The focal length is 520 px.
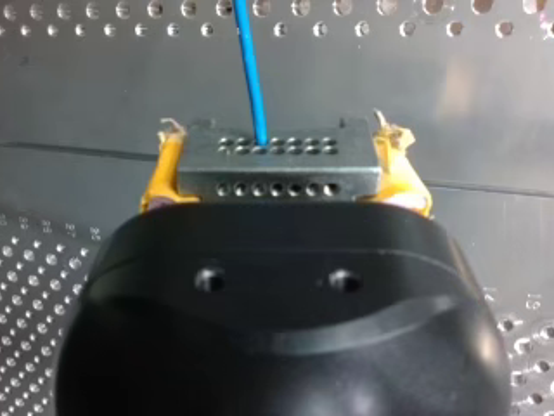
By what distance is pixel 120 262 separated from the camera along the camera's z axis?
0.08 metres

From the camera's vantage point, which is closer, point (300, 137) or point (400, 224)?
point (400, 224)

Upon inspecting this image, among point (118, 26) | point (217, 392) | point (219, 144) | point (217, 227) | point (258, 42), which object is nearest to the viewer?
point (217, 392)

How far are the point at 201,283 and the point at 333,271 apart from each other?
20 millimetres

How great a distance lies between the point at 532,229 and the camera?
0.25 metres

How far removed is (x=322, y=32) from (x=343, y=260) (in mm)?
194

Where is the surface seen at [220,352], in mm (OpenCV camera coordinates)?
(-7, 19, 67)

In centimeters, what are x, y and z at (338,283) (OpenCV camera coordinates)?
(0.9, 1.1, 7.9)

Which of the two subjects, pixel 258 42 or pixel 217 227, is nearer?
pixel 217 227

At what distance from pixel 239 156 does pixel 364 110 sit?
0.15 meters

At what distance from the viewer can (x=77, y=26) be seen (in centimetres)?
29.3

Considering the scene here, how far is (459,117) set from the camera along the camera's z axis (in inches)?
9.51

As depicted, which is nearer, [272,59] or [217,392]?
[217,392]

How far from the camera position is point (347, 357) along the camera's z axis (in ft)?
0.22

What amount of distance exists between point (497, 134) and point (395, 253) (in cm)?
18.0

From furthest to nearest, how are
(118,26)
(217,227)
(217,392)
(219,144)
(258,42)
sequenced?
(118,26)
(258,42)
(219,144)
(217,227)
(217,392)

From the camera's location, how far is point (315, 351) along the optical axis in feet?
0.22

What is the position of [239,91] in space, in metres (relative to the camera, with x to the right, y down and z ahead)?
(-0.020, -0.061, 0.273)

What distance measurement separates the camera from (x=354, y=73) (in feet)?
0.82

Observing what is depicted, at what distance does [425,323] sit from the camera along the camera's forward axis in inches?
2.89

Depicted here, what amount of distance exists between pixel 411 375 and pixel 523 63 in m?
0.20

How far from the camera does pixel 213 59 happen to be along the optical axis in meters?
0.27

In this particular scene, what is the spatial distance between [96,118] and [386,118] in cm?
17.1
